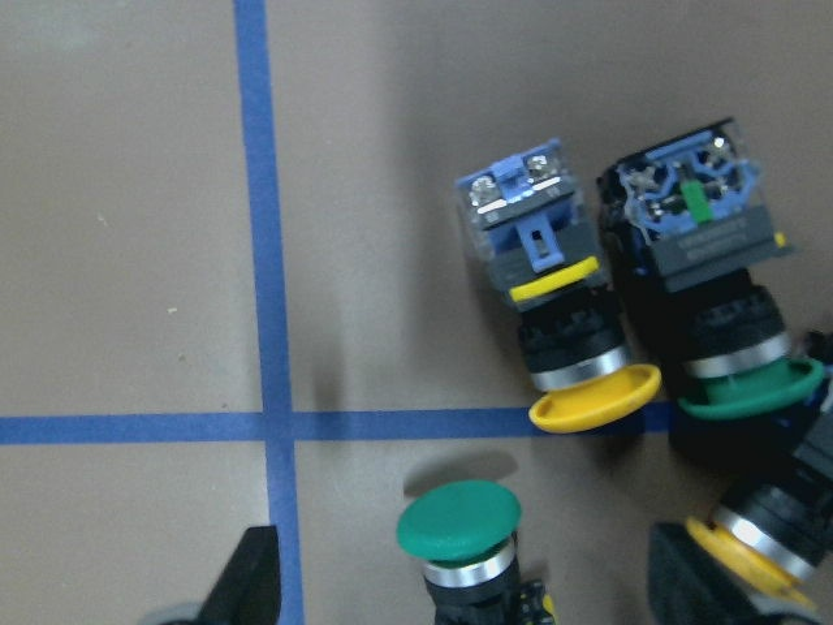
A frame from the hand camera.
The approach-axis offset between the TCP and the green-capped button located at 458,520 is 1.6 cm.
